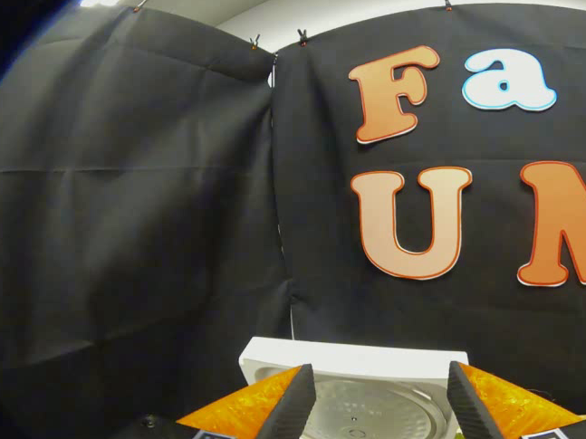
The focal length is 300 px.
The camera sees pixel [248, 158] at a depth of 0.97 m.
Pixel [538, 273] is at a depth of 0.42 m.
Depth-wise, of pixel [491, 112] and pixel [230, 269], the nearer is pixel [491, 112].
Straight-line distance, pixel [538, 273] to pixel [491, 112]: 0.42 m.
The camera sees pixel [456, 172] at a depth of 0.56 m.
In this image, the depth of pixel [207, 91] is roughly 0.84 m.
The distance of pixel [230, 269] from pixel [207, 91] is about 0.64 m.
